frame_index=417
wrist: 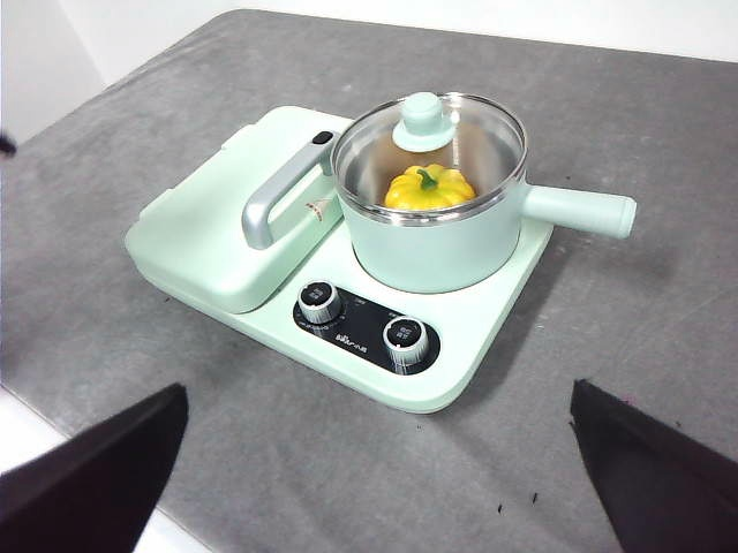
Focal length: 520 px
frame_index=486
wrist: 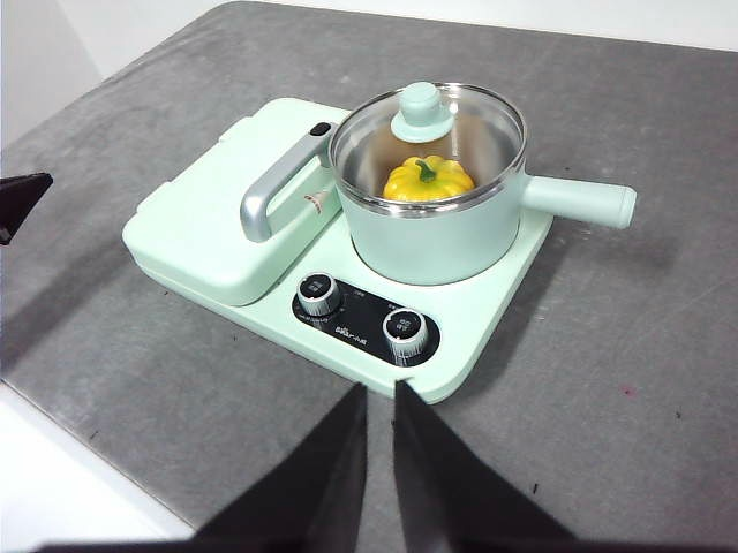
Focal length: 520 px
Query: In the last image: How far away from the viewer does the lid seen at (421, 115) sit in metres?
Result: about 0.390 metres
